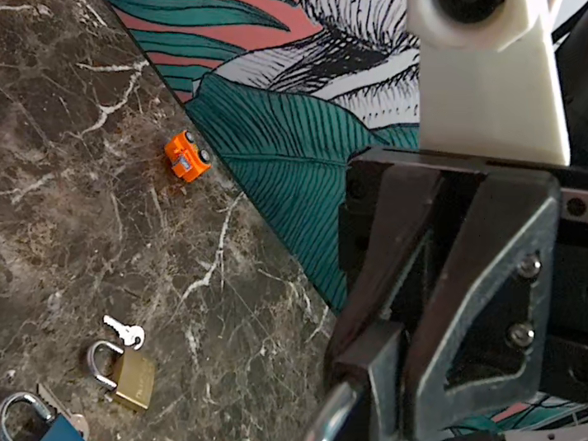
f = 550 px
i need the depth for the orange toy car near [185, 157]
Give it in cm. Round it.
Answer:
That's 54 centimetres.
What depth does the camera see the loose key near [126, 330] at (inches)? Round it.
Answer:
Estimated at 16 inches.
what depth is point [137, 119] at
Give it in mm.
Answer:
Maybe 542 millimetres.
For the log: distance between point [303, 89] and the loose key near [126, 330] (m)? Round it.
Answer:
Around 0.38 metres, point to point.
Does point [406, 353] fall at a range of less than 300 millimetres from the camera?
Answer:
Yes.
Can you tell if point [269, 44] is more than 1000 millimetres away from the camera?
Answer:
No.
